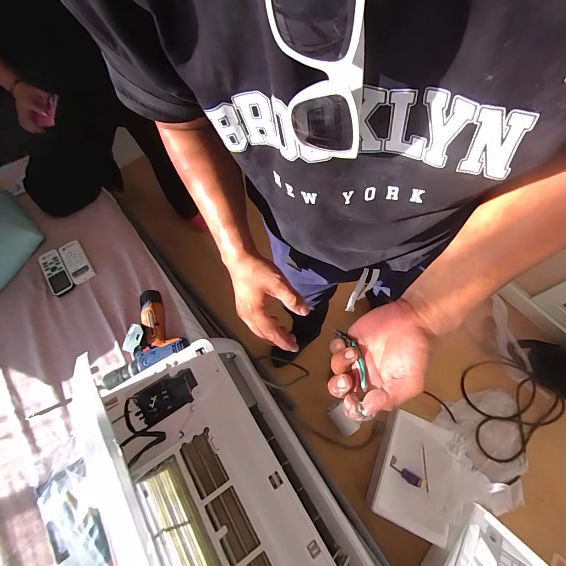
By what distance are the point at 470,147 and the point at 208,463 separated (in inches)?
21.20

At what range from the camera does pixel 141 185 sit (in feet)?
4.198

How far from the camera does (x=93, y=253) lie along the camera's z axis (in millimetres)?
832

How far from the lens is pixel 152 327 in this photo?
0.693 m

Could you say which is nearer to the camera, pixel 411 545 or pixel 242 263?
pixel 242 263

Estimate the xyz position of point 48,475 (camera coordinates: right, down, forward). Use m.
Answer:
(-0.491, 0.402, 0.614)

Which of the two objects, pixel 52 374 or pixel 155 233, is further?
pixel 155 233

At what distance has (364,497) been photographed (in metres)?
1.020

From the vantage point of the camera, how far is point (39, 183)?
867mm

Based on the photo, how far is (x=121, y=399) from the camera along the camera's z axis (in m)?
0.500

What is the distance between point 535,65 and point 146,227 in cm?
127.5

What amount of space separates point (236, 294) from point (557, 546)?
1.445 m

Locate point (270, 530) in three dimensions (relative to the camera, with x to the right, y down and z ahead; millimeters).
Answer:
(-18, 368, 435)

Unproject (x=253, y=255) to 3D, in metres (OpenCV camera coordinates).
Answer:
(-0.043, -0.041, 0.430)

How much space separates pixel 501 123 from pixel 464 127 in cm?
2.2

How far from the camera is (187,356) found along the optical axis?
1.778 ft

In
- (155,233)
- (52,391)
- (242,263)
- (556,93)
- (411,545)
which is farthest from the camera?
(155,233)

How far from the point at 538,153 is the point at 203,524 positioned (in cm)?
60.7

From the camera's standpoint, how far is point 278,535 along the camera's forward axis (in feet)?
1.422

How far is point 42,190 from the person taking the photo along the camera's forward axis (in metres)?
0.869

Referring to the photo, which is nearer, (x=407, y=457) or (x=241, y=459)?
(x=241, y=459)

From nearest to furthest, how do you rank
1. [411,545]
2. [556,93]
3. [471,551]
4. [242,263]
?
[556,93]
[242,263]
[471,551]
[411,545]

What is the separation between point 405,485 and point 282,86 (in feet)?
4.139
